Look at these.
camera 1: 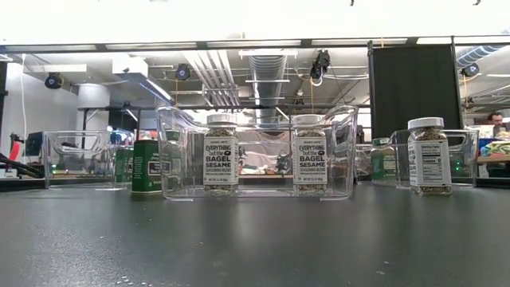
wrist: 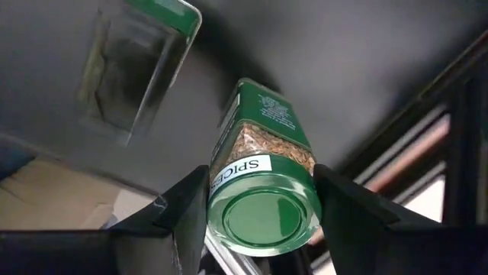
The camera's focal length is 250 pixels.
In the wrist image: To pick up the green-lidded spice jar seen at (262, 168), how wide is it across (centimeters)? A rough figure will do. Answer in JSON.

{"value_cm": 4}

